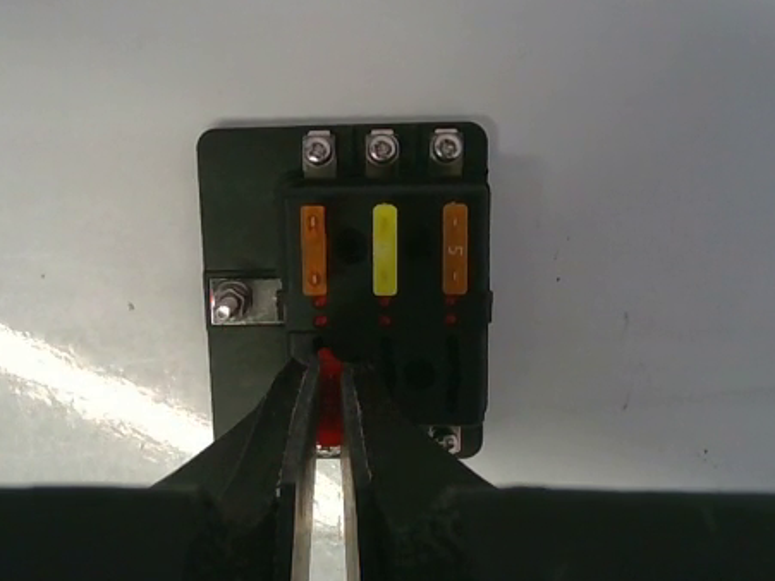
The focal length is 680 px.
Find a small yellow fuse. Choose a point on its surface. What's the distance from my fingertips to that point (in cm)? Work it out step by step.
Where the fingertips would meet: at (316, 375), depth ≈ 14.9 cm
Small yellow fuse: at (384, 219), depth ≈ 14.4 cm
Forward = object depth − fingertip depth = 14.4 − 14.9 = -0.5 cm
Right of the fingertips ≈ 1.5 cm
Down from the fingertips ≈ -3.4 cm
Total distance = √(forward² + right² + down²) = √((-0.5)² + 1.5² + (-3.4)²) = 3.7 cm
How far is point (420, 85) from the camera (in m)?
0.163
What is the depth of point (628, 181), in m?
0.165
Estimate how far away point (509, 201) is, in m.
0.167
